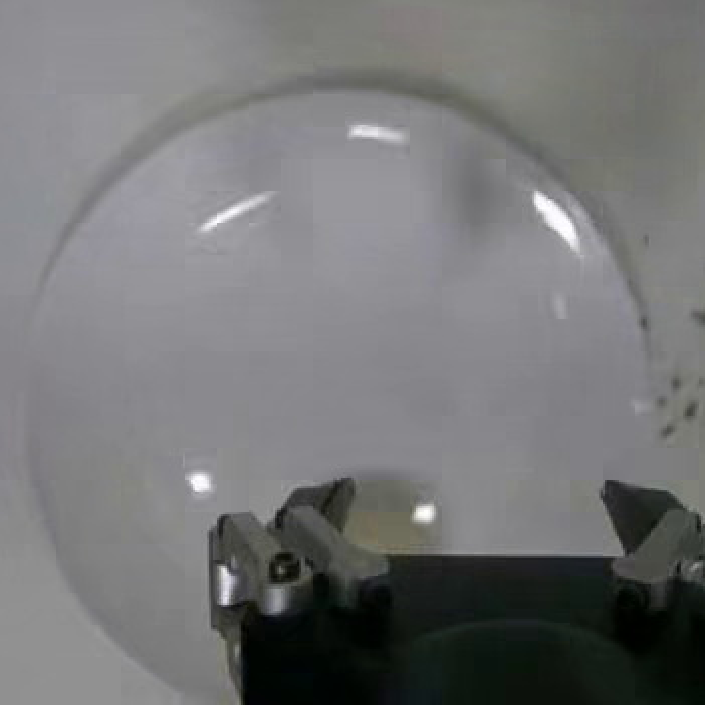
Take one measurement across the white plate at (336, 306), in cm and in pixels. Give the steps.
Physical span ≈ 31.4 cm
Edges: (34, 473), (613, 261)
Apparent span = √((613 − 34)² + (473 − 261)²) = 617 px
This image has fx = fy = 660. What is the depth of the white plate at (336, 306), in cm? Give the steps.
Distance = focal length × physical span / apparent span = 660 × 31.4 / 617 = 33.6 cm
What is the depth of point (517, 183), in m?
0.356
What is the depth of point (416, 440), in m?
0.363
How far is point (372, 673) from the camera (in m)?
0.125
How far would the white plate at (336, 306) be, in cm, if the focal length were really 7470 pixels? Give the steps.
Distance = focal length × physical span / apparent span = 7470 × 31.4 / 617 = 380.2 cm
